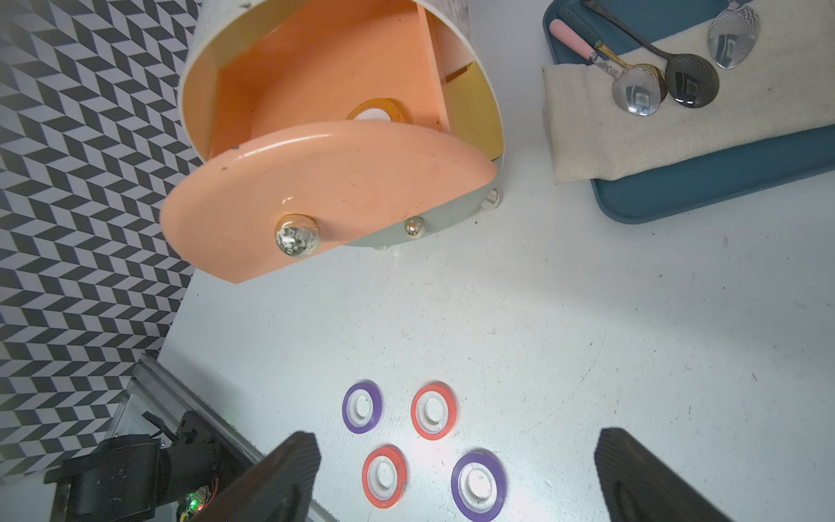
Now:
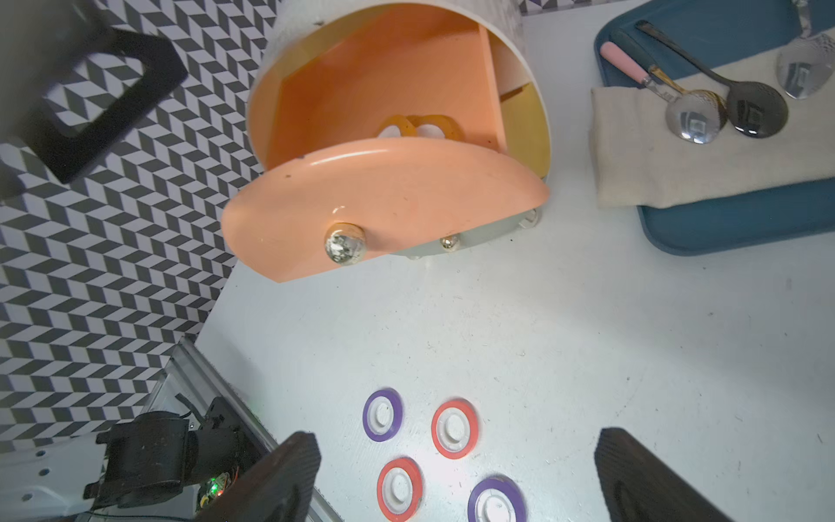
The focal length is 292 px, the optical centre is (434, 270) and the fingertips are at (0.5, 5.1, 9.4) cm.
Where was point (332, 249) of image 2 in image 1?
[283, 242]
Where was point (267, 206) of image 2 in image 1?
[205, 202]
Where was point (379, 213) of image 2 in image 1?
[328, 201]
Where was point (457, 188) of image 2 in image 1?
[404, 171]
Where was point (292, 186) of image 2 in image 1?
[229, 179]
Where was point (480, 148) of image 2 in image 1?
[421, 128]
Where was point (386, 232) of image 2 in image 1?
[339, 220]
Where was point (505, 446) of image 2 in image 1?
[483, 421]
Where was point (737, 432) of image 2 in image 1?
[687, 381]
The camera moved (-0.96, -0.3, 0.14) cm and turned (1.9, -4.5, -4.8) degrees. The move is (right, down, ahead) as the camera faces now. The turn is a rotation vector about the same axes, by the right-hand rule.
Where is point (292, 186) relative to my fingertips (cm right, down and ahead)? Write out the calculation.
Same point in image 1: (229, 179)
Lens distortion: small
Corrected for the turn = (229, 179) rotated by (-1.9, 4.5, 4.8) degrees = (271, 179)
Shift in x = 271 - 292 = -21 px
Pixels from centre = 271 - 434 = -163 px
Depth = (focal length * move right - pixels from centre * move ahead) / shift = (292 * (-0.96) - (-163) * 0.14) / (-21) = (-280.32 - (-22.82)) / (-21) = -257.5 / (-21) = 12.3 cm
Right of the camera ≈ -6.0 cm
Down from the camera ≈ -3.3 cm
Offset = (right, down, depth) - fingertips = (-6.0, -3.3, 12.3) - (0.5, 5.1, 9.4) = (-6.5, -8.4, 2.9) cm
Is that point where the fingertips would close? no
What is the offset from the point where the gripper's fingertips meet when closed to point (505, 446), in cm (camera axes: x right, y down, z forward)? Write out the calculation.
Same point in image 1: (483, 421)
Lens distortion: small, but non-square pixels can throw off triangulation
Estimated depth ≈ 27.9 cm
Right of the camera ≈ 6.7 cm
Down from the camera ≈ 15.7 cm
Offset = (right, down, depth) - fingertips = (6.7, 15.7, 27.9) - (0.5, 5.1, 9.4) = (6.2, 10.6, 18.5) cm
Is that point where the fingertips would close? no
